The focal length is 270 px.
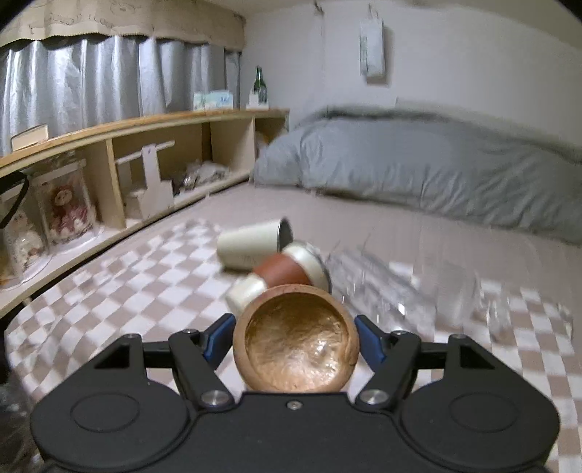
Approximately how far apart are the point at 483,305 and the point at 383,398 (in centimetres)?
31.1

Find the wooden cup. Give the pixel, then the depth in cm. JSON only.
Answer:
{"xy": [297, 337], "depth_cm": 12.4}

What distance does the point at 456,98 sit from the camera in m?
0.96

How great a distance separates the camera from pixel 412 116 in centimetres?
103.2

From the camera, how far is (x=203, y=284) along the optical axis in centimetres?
38.4

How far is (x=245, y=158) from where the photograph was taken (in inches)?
45.72

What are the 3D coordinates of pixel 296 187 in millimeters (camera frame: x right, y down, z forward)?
(-8, -264, 1055)

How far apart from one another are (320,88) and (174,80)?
719 mm

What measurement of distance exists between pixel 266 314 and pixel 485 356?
0.316 feet

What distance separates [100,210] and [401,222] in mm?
906

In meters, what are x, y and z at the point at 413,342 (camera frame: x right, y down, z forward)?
(0.040, 0.031, 0.085)

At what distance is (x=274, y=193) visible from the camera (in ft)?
3.28

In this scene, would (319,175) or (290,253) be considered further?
(319,175)

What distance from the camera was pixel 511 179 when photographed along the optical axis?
0.76 metres

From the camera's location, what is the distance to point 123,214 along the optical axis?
0.61 metres

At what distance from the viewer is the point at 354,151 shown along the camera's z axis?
94.1 centimetres

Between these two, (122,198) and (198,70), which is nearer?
(122,198)

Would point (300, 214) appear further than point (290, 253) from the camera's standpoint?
Yes
